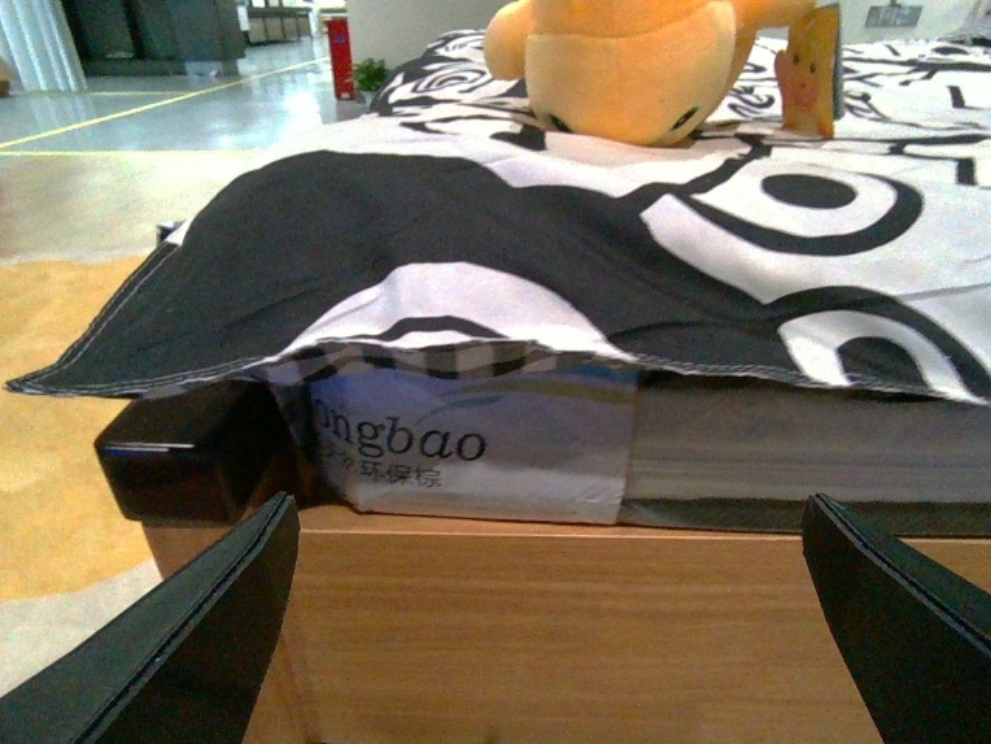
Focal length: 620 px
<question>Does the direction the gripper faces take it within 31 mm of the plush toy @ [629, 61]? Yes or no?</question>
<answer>no</answer>
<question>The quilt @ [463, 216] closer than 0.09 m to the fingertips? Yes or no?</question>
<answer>no</answer>
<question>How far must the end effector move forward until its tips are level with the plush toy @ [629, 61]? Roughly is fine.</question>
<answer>22 cm</answer>
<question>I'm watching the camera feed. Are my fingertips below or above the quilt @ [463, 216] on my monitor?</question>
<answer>below</answer>
